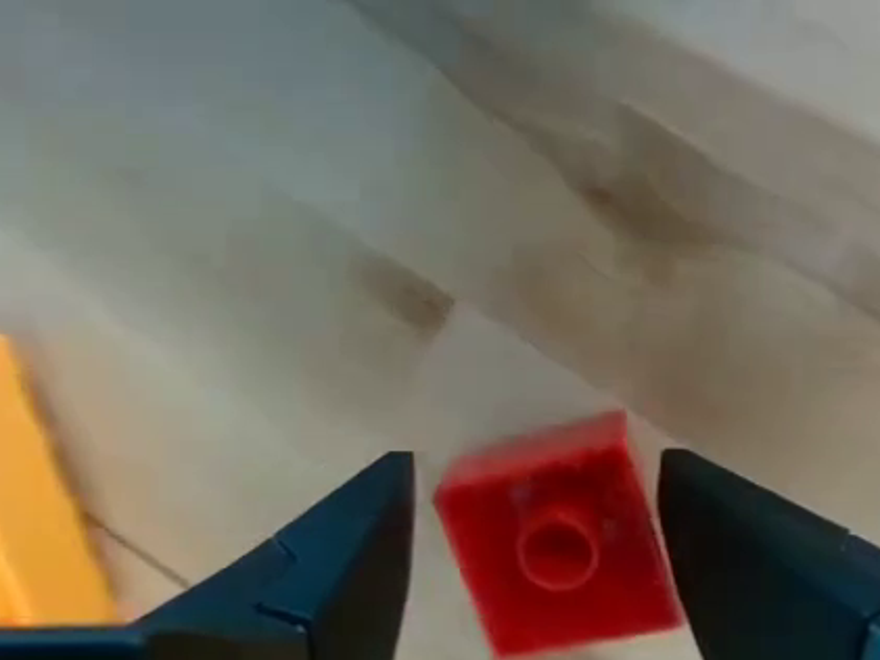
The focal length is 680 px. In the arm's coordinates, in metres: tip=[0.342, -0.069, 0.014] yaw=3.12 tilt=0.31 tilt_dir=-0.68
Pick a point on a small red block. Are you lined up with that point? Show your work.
Small red block: pixel (554, 558)
Going straight down, the gripper lands at: (556, 490)
Error right in the picture ≈ 0.000 m
Error up in the picture ≈ -0.011 m
Picture right, in the arm's axes = (cos(yaw), sin(yaw)) = (cos(3.12), sin(3.12)) = (-1.000, 0.022)
Picture up, in the arm's axes = (-sin(yaw), cos(yaw)) = (-0.022, -1.000)
Move = error right × picture right + error up × picture up = 0.000 × (-1.000, 0.022) + (-0.011) × (-0.022, -1.000) = (0.000, 0.011) m
Target = tip + move = (0.342, -0.069) + (0.000, 0.011) = (0.342, -0.058) m
Length of the move = √(0.000² + 0.011²) = 0.011 m
Lined up (within 0.02 m)? 0.011 < 0.02, so yes
